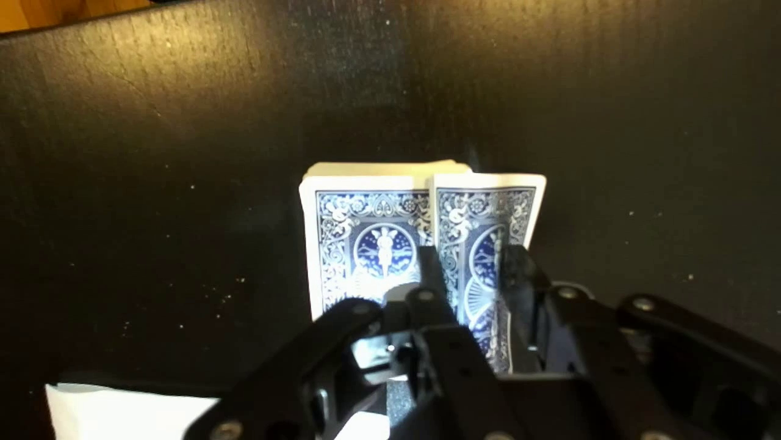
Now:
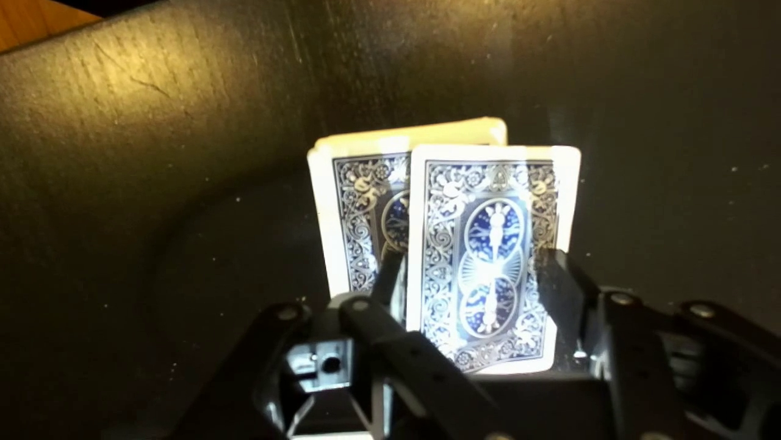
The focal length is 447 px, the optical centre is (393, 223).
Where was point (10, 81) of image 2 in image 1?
[7, 63]
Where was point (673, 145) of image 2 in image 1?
[578, 186]
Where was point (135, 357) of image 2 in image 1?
[94, 312]
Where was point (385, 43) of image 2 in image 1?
[329, 67]
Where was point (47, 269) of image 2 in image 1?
[25, 227]
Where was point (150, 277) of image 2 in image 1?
[112, 245]
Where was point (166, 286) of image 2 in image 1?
[125, 254]
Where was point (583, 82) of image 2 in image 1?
[501, 121]
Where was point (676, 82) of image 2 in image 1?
[584, 131]
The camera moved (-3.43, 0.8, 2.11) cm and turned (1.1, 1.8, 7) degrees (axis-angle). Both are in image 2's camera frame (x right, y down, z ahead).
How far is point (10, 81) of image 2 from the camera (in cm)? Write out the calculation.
Same point in image 1: (7, 63)
Lens distortion: small
With the camera's turn undone = (7, 63) rotated by (-1.1, -1.8, -7) degrees = (-33, 118)
Parallax in x = -33 − 10 = -43 px
Pixels from centre = -33 − 393 = -426 px
Depth = (focal length × move right − pixels from centre × move ahead) ÷ parallax = (447 × (-3.43) − (-426) × 2.11) ÷ (-43) = (-1533.21 − (-898.86)) ÷ (-43) = -634.35 ÷ (-43) = 14.8 cm
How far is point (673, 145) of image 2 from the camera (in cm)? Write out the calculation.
Same point in image 1: (578, 186)
Lens distortion: small
With the camera's turn undone = (578, 186) rotated by (-1.1, -1.8, -7) degrees = (556, 174)
Parallax in x = 556 − 673 = -117 px
Pixels from centre = 556 − 393 = 163 px
Depth = (focal length × move right − pixels from centre × move ahead) ÷ parallax = (447 × (-3.43) − 163 × 2.11) ÷ (-117) = (-1533.21 − 343.93) ÷ (-117) = -1877.14 ÷ (-117) = 16.0 cm
